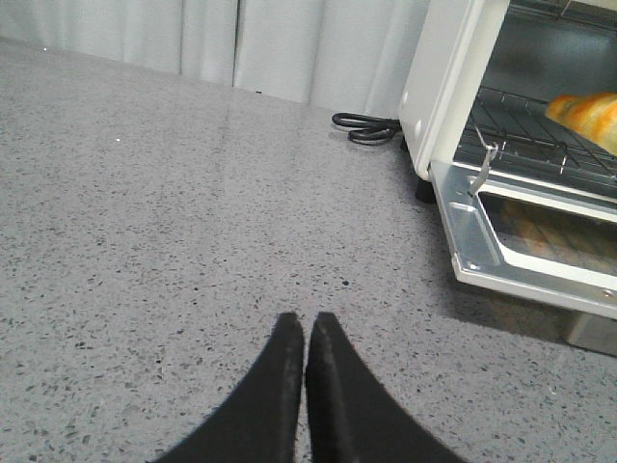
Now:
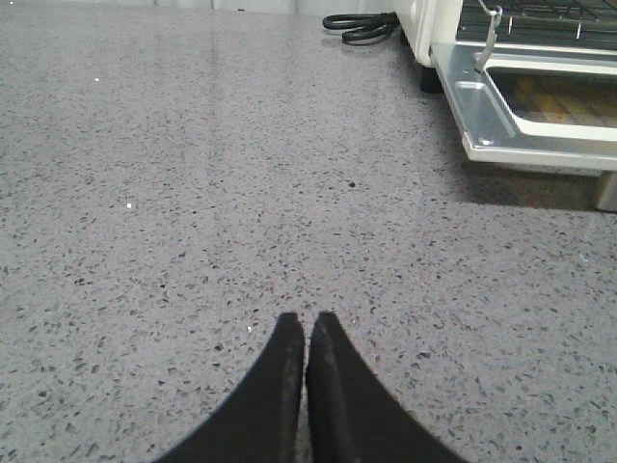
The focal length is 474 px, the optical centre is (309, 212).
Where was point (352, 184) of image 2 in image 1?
[345, 282]
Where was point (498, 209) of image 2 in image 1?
[478, 329]
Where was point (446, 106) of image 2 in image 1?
[439, 220]
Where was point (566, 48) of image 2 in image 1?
[550, 184]
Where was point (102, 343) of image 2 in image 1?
[95, 413]
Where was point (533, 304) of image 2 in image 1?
[503, 431]
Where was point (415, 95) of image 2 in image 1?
[409, 202]
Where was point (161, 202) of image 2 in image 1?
[166, 273]
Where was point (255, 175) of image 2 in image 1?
[257, 259]
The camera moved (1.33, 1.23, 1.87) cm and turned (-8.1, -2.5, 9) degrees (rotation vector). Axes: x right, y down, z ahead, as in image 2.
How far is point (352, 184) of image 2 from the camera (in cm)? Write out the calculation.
In image 1: (345, 282)
Lens distortion: small
Without the rotation = (345, 282) rotated by (8.1, 2.5, -9) degrees = (371, 207)
Parallax in y = 207 − 184 = 23 px
Pixels from centre = 207 − 212 = -5 px
Depth = (focal length × move down − pixels from centre × move ahead) ÷ parallax = (474 × 1.23 − (-5) × 1.87) ÷ 23 = (583.02 − (-9.35)) ÷ 23 = 592.37 ÷ 23 = 25.8 cm
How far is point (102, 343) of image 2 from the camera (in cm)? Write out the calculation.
In image 1: (95, 413)
Lens distortion: small
Without the rotation = (95, 413) rotated by (8.1, 2.5, -9) degrees = (156, 362)
Parallax in x = 156 − 102 = 54 px
Pixels from centre = 156 − 309 = -153 px
Depth = (focal length × move right − pixels from centre × move ahead) ÷ parallax = (474 × 1.33 − (-153) × 1.87) ÷ 54 = (630.42 − (-286.11)) ÷ 54 = 916.53 ÷ 54 = 17.0 cm
